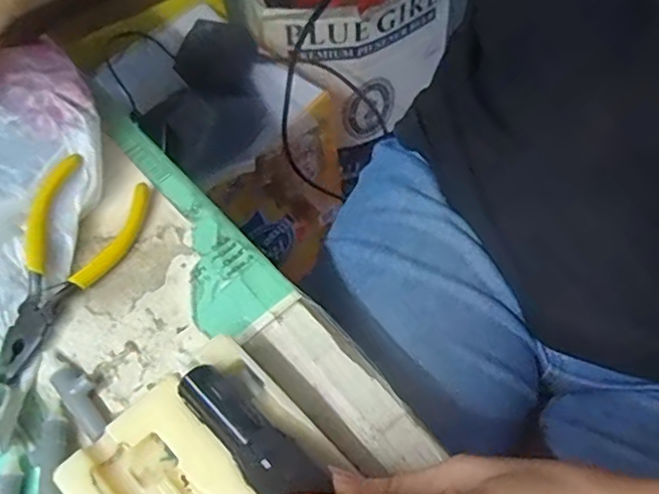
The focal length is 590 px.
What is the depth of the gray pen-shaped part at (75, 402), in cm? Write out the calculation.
Endpoints: (61, 366), (103, 434)
Physical size ≈ 3.6 cm
Size in the image = sqrt((103 - 61)^2 + (434 - 366)^2) = 80 px
Distance = focal length * physical size / size in the image = 590 * 3.6 / 80 = 26.6 cm
